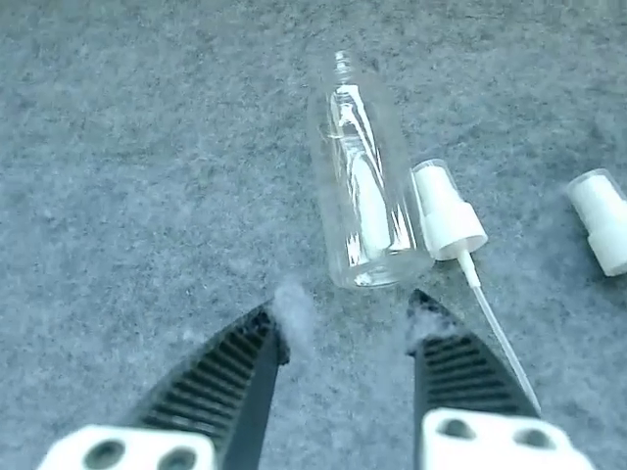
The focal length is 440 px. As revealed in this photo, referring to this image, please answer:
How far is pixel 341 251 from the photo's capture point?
0.20 metres

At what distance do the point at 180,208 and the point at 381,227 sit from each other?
0.10 metres

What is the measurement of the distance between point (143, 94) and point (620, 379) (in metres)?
0.26

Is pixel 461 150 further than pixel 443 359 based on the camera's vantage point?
Yes

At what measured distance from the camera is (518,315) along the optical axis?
179 mm

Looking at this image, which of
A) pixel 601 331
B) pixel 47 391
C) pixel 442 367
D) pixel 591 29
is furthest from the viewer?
pixel 591 29

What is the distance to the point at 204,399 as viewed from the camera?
0.09m

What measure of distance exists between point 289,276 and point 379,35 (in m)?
0.14

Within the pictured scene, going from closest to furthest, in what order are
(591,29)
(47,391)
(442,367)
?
(442,367)
(47,391)
(591,29)

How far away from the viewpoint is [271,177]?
21.9 centimetres

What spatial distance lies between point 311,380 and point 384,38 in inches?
7.00

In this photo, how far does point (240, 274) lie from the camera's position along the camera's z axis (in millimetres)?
204

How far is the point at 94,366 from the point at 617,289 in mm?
224

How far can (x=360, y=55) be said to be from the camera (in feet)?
0.77

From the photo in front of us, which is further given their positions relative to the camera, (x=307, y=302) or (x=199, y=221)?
(x=199, y=221)

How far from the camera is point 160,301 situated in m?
0.20

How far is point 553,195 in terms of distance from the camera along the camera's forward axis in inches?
7.63

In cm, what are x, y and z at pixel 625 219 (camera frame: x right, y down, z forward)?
(11.9, -0.6, 16.9)

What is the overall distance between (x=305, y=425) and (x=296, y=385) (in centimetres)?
1.6

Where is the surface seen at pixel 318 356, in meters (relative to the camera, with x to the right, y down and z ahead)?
(0.002, 0.051, 0.186)

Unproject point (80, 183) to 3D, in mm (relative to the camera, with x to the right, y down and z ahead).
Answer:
(-123, -27, 235)

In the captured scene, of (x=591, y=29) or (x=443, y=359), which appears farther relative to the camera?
(x=591, y=29)

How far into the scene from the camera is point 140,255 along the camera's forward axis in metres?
0.21
